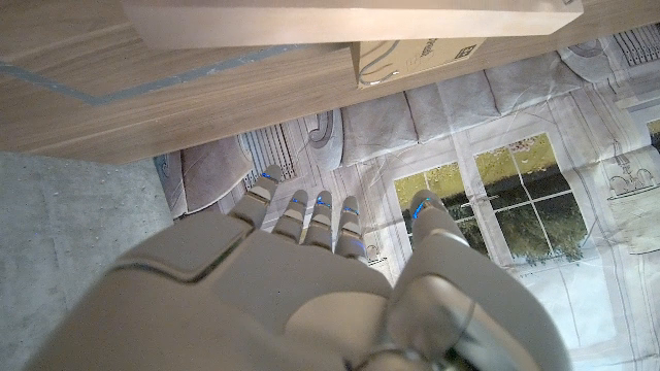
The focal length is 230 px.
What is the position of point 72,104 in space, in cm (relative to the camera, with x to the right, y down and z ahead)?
(-33.7, -10.6, 29.6)

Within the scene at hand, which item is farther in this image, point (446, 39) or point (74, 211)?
point (74, 211)

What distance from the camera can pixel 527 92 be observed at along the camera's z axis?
20.41 inches

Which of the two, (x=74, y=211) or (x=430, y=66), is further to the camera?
(x=74, y=211)

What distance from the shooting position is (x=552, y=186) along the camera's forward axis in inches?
19.33

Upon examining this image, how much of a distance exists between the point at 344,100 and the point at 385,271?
0.382 m

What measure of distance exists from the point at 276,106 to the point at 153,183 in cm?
43.7

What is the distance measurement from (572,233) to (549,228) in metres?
0.042

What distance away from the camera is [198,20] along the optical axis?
0.119 metres

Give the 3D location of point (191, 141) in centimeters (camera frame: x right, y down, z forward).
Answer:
(-32.5, -10.9, 52.2)

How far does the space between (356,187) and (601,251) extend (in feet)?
1.675

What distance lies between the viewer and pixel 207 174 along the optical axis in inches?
22.32

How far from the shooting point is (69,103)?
0.292m

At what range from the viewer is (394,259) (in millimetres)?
552

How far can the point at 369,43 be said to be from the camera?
20.2 cm

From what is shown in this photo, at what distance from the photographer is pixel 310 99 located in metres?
0.459

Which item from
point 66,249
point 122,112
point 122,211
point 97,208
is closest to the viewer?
point 122,112
